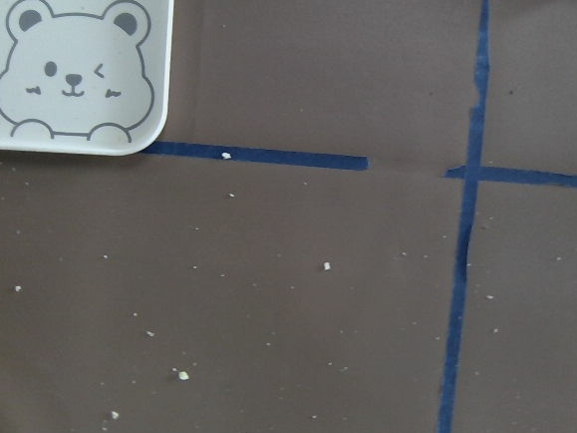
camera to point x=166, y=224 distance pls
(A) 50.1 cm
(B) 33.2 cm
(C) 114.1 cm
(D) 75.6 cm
(B) 33.2 cm
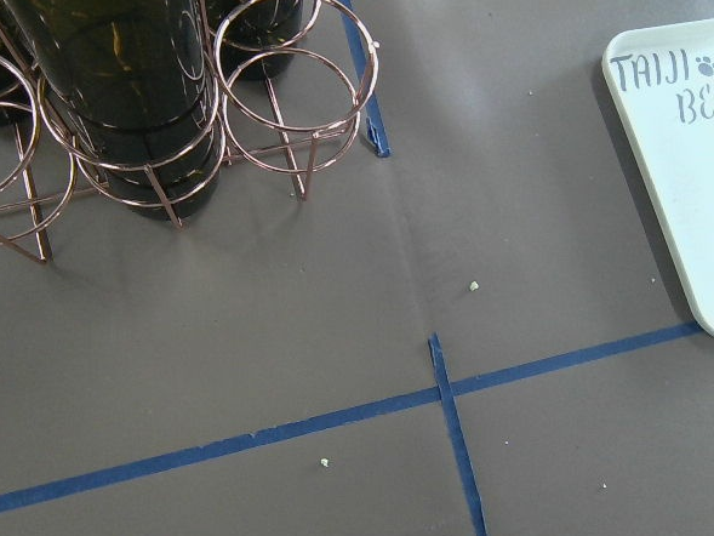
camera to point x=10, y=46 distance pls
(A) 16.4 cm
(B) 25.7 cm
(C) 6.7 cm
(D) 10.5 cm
(B) 25.7 cm
